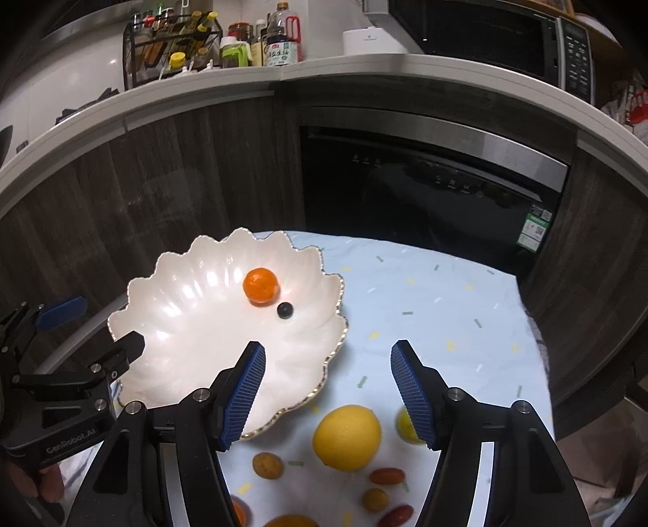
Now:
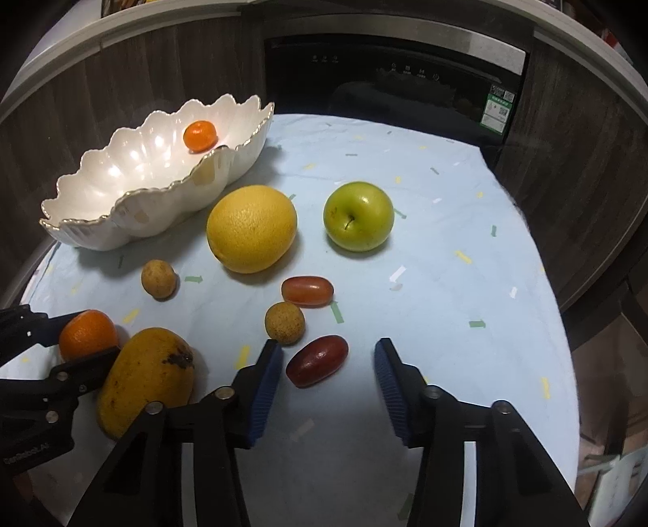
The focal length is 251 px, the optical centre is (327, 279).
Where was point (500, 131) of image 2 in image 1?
[534, 249]
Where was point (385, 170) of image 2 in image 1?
[438, 334]
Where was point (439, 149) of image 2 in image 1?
[481, 287]
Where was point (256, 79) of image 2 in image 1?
[293, 168]
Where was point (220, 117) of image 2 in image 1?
[277, 262]
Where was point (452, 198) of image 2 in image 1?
[491, 362]
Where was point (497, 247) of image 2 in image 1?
hidden
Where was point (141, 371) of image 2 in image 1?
out of view
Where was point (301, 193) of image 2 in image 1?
[372, 377]
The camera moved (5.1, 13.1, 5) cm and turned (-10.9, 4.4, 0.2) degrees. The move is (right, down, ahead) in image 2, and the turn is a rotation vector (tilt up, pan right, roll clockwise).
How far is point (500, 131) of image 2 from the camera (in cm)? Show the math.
Same point in image 1: (534, 249)
Lens distortion: too large to triangulate
Depth ≈ 29.1 cm
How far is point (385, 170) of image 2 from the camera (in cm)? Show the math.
Same point in image 1: (438, 334)
Lens distortion: too large to triangulate
Depth ≈ 25.1 cm
